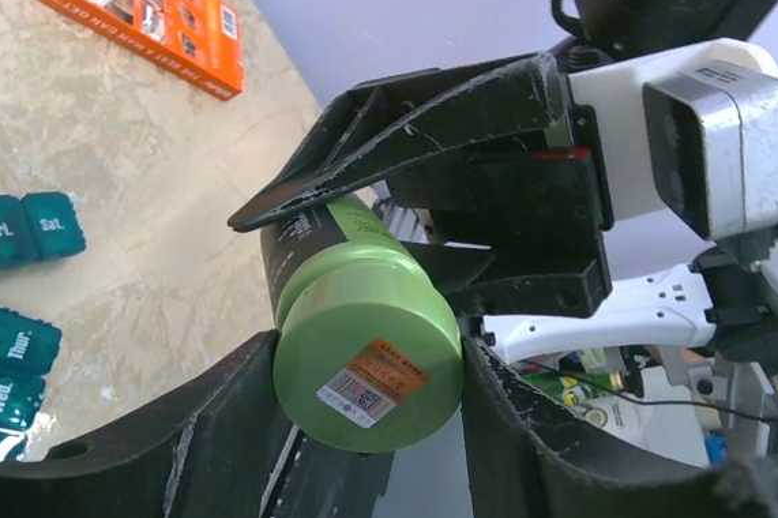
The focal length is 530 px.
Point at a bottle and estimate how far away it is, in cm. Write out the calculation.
Location: (367, 372)
Endpoints: (280, 331), (453, 315)
Size in the image = sqrt((453 - 280)^2 + (331 - 315)^2) = 174 px
True size: about 4.3 cm
Distance = focal length * true size / size in the image = 530 * 4.3 / 174 = 13.1 cm
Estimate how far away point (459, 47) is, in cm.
64.7
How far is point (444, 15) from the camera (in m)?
0.629
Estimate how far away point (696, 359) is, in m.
0.847
